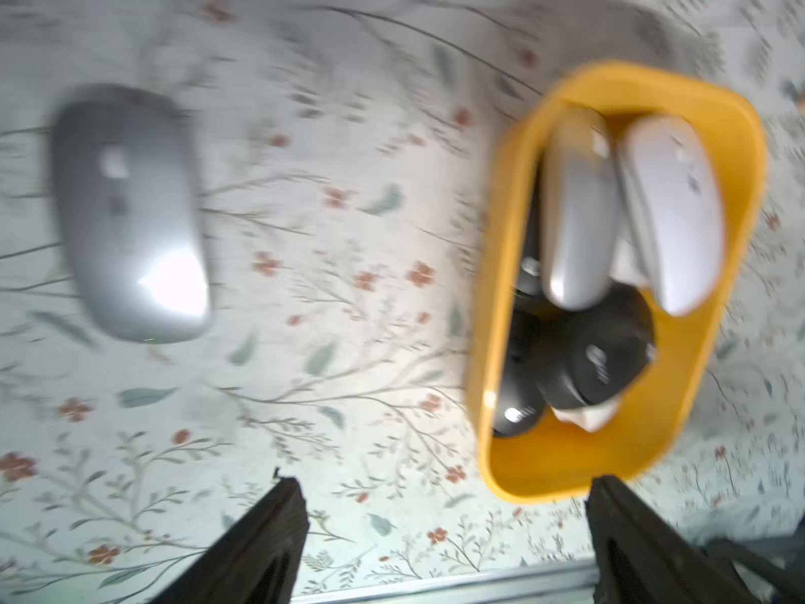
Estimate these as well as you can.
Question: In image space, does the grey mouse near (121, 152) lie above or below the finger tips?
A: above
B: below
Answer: A: above

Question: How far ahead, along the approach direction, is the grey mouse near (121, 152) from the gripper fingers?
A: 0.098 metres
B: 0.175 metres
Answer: A: 0.098 metres

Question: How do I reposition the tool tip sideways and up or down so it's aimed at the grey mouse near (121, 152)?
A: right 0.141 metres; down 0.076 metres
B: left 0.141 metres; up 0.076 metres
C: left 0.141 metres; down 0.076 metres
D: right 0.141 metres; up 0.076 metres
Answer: B: left 0.141 metres; up 0.076 metres

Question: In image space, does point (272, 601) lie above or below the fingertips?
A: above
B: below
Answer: B: below

